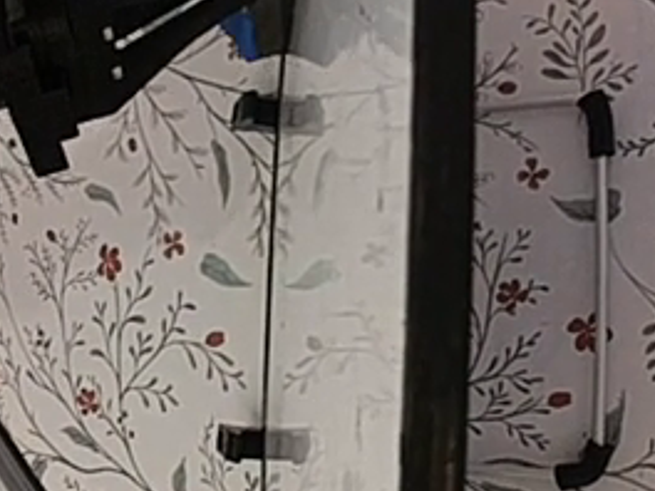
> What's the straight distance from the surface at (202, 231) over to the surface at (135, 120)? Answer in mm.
Roughly 79 millimeters
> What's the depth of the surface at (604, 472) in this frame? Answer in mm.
Roughly 311 millimeters
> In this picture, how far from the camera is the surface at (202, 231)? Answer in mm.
Roughly 416 millimeters
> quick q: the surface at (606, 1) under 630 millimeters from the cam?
Yes
